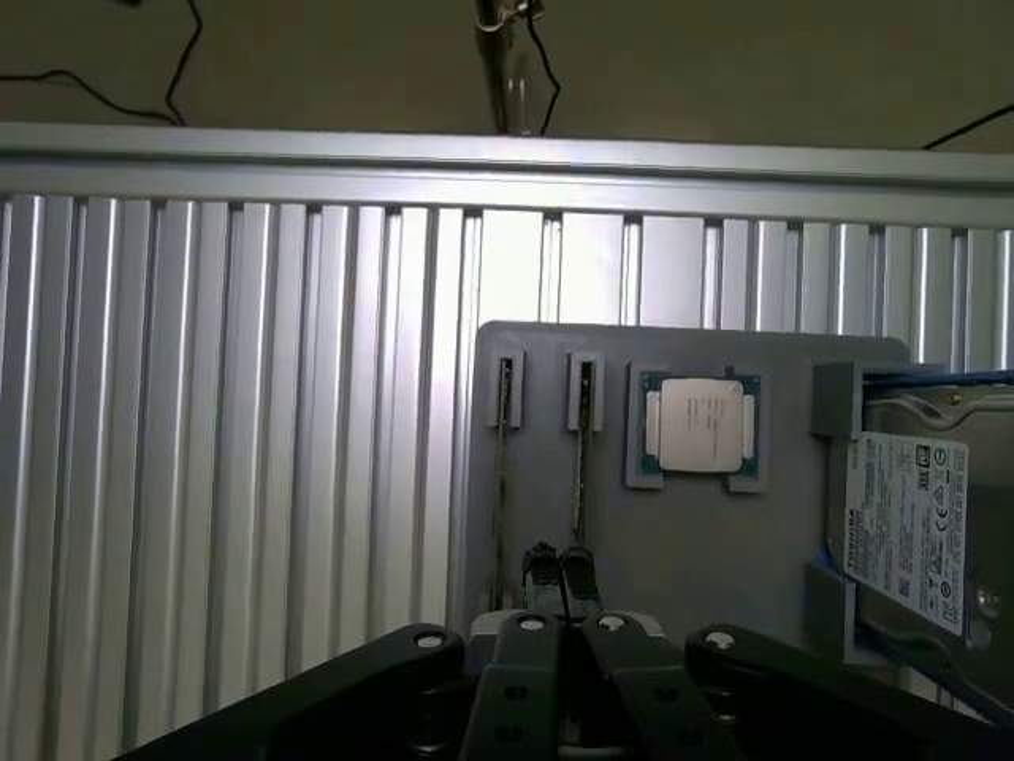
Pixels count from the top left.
To be in the horizontal centre of the wrist-camera image, the square silver processor chip @ (699,408) would need to be nudged to the left.
Relative to the grey plastic tray @ (702,550), the square silver processor chip @ (699,408) is, in the camera's directions, 0.2 inches to the left, 2.7 inches up and 0.5 inches back.
